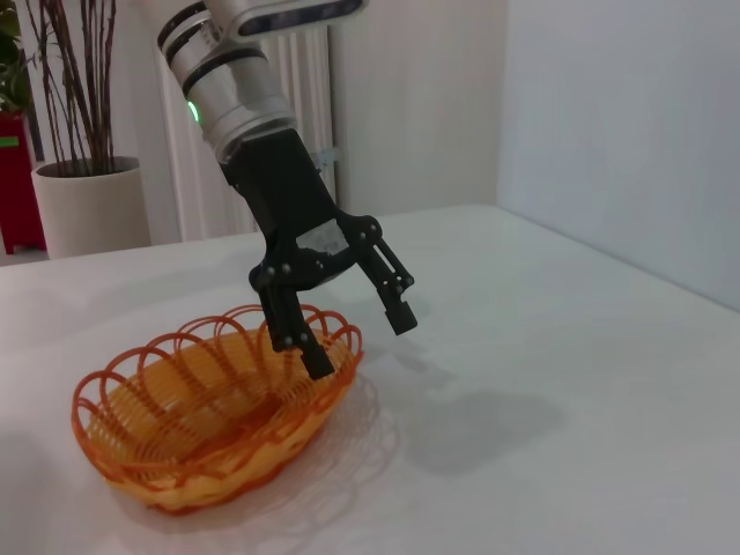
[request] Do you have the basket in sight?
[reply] yes
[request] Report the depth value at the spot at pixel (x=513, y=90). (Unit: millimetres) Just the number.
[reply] 796
